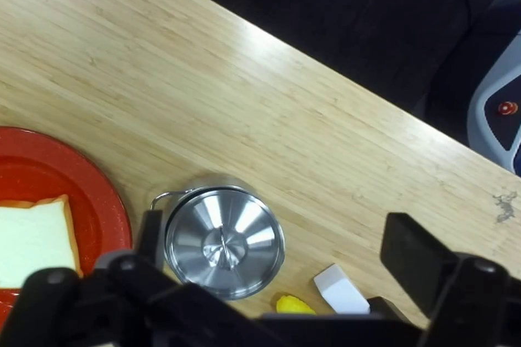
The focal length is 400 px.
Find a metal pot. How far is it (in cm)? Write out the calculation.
Position in the image: (221, 233)
Opposite edges: (195, 179), (246, 296)
Size in pixels = sqrt((246 - 195)**2 + (296 - 179)**2) = 128 px
True size ~ 13.7 cm
Distance = focal length * true size / size in pixels = 400 * 13.7 / 128 = 42.8 cm
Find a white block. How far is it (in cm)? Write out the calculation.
Position in the image: (342, 294)
Opposite edges: (329, 304), (353, 285)
Size in pixels = sqrt((353 - 329)**2 + (304 - 285)**2) = 31 px
True size ~ 3.6 cm
Distance = focal length * true size / size in pixels = 400 * 3.6 / 31 = 46.5 cm
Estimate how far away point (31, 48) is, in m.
0.407
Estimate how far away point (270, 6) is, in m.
1.193
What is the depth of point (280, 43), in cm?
40.8
